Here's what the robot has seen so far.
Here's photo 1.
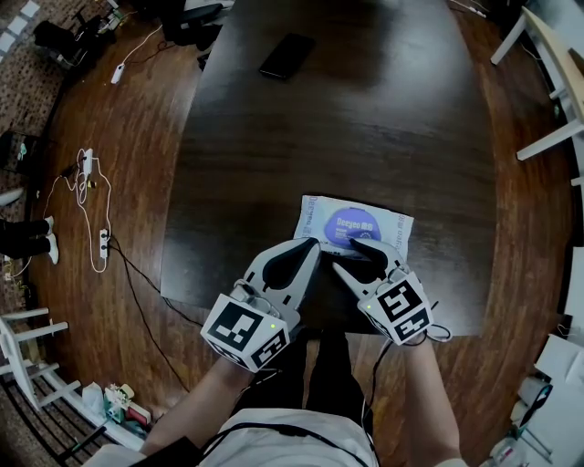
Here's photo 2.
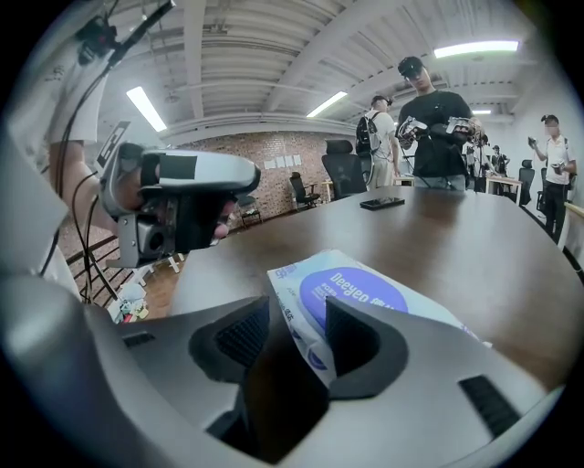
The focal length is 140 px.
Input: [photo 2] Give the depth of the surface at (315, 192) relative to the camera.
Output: 4.41 metres.
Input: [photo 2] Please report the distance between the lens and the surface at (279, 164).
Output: 3.64 metres.
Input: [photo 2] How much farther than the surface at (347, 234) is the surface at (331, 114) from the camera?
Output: 3.22 metres.
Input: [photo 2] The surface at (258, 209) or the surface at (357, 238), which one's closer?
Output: The surface at (357, 238).
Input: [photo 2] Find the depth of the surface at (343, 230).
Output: 0.31 metres.
